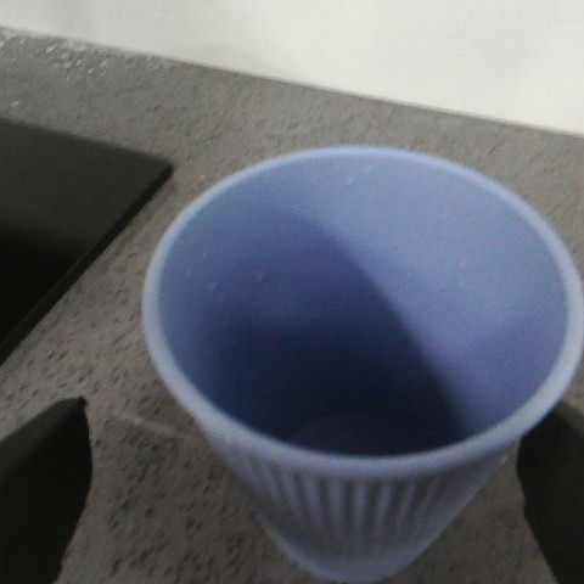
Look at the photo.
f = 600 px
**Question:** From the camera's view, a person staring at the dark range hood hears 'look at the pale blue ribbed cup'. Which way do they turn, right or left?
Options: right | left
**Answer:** right

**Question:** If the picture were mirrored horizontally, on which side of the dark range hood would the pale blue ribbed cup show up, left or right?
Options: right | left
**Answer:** left

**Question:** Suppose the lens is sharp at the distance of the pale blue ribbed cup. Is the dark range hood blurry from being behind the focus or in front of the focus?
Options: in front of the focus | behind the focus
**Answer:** behind the focus

